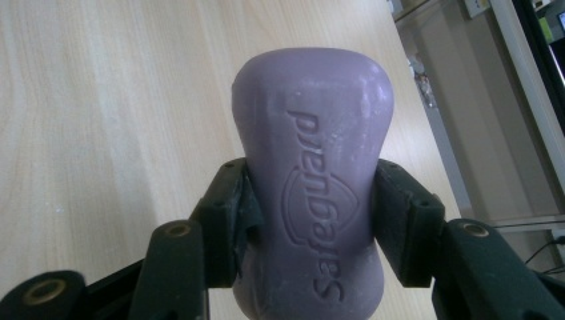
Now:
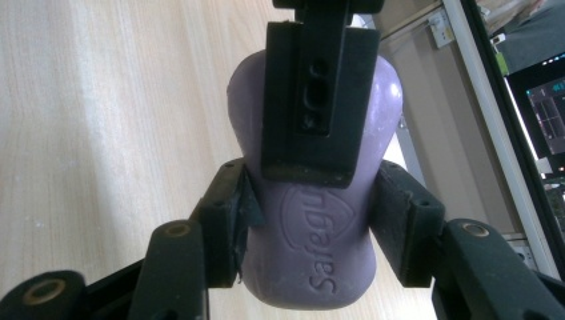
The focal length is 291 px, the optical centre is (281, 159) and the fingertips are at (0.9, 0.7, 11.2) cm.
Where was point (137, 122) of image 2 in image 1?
[151, 105]
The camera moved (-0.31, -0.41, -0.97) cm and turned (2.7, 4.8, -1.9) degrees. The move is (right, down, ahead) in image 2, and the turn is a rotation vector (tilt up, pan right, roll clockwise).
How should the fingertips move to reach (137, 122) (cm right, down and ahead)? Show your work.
Same point in image 1: (151, 105)
Lens distortion: small
Corrected for the turn = (151, 105) rotated by (-2.7, -4.8, 1.9) degrees = (124, 112)
Shift in x = 124 - 137 = -13 px
Pixels from centre = 124 - 281 = -157 px
Depth = (focal length * move right - pixels from centre * move ahead) / shift = (291 * (-0.31) - (-157) * (-0.97)) / (-13) = (-90.21 - 152.29) / (-13) = -242.5 / (-13) = 18.7 cm
Right of the camera = (x - centre x) * depth / focal length = (137 - 281) * 18.7 / 291 = -9.3 cm
Down from the camera = (y - centre y) * depth / focal length = (122 - 159) * 18.7 / 291 = -2.4 cm
From the fingertips = (right, down, depth) - fingertips = (-9.3, -2.4, 18.7) - (0.9, 0.7, 11.2) = (-10.2, -3.1, 7.5) cm
Between the fingers? no
